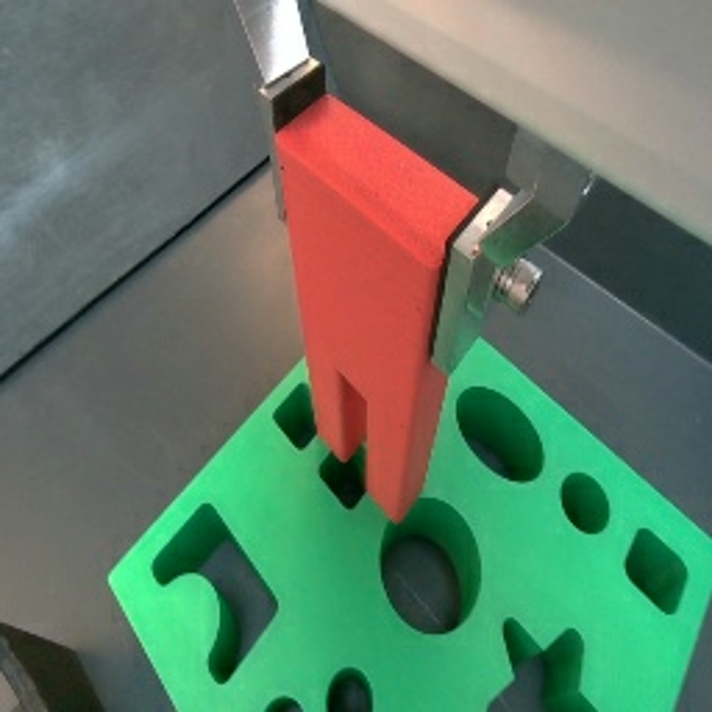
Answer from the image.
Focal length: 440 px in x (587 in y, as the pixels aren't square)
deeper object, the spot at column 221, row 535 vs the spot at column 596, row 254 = The spot at column 596, row 254.
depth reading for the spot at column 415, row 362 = 132 mm.
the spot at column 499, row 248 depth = 100 mm.
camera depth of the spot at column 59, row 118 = 346 mm.
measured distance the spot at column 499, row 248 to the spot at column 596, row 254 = 314 mm.
